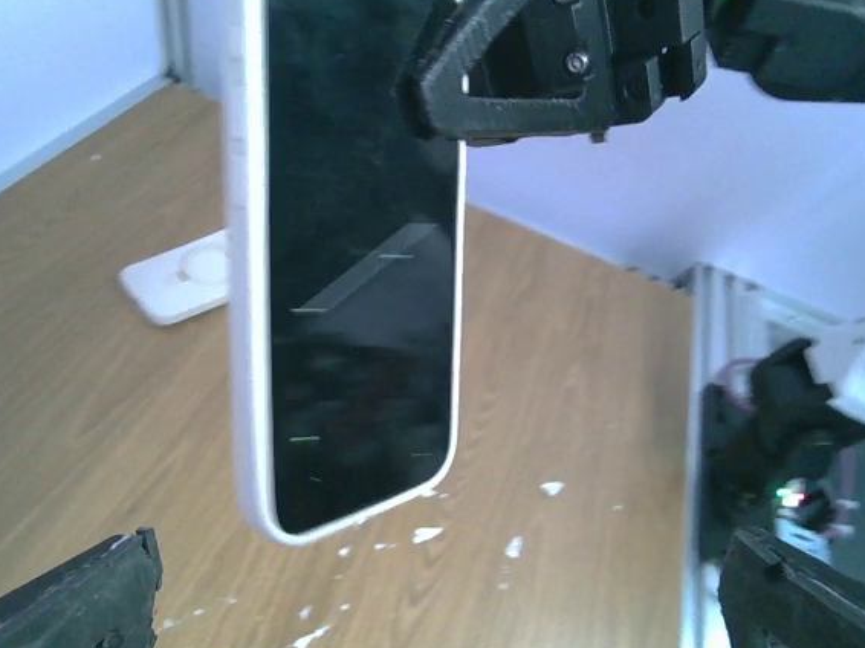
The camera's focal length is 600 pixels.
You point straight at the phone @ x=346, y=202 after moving 21 millimeters left and 42 millimeters up.
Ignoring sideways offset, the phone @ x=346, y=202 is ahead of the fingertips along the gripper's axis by 78 millimeters.
